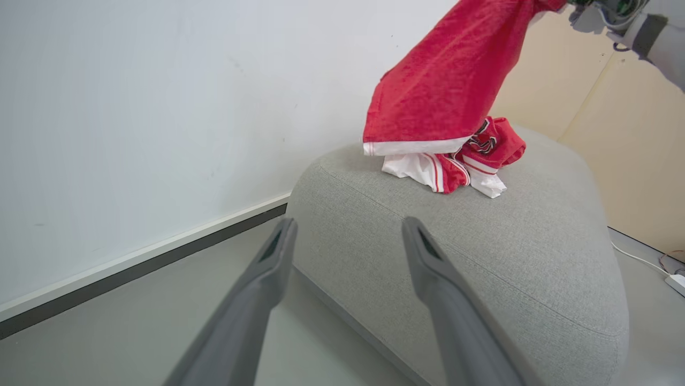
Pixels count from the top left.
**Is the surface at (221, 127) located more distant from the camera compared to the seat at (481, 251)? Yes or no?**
Yes.

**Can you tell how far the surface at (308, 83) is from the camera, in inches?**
About 26.2 inches.

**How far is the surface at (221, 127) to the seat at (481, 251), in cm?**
About 53.6 centimetres.

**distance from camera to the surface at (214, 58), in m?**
About 0.468 metres.

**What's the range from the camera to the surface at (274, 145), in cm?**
About 68.6 centimetres.

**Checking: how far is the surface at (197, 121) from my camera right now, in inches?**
About 19.7 inches.

